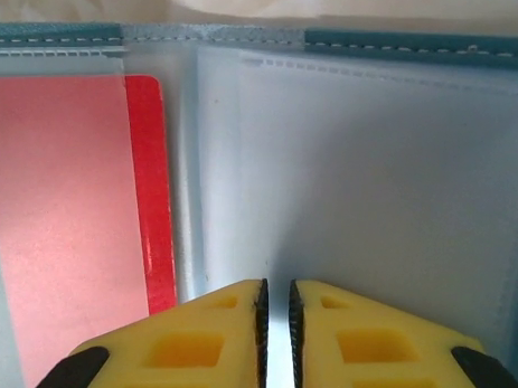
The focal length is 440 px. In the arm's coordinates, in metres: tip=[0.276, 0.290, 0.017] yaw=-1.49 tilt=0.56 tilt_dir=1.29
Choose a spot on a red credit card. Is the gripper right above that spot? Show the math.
Red credit card: pixel (46, 219)
Spot straight below the gripper: (286, 296)
Error right in the picture ≈ -0.048 m
Error up in the picture ≈ 0.016 m
Picture right, in the arm's axes = (cos(yaw), sin(yaw)) = (cos(-1.49), sin(-1.49)) = (0.081, -0.997)
Picture up, in the arm's axes = (-sin(yaw), cos(yaw)) = (0.997, 0.081)
Move = error right * picture right + error up * picture up = -0.048 * (0.081, -0.997) + 0.016 * (0.997, 0.081) = (0.012, 0.049) m
New position = tip + move = (0.276, 0.290) + (0.012, 0.049) = (0.288, 0.339) m
Distance to move = sqrt(0.012^2 + 0.049^2) = 0.050 m
Lined up (within 0.02 m)? 0.050 >= 0.02, so no
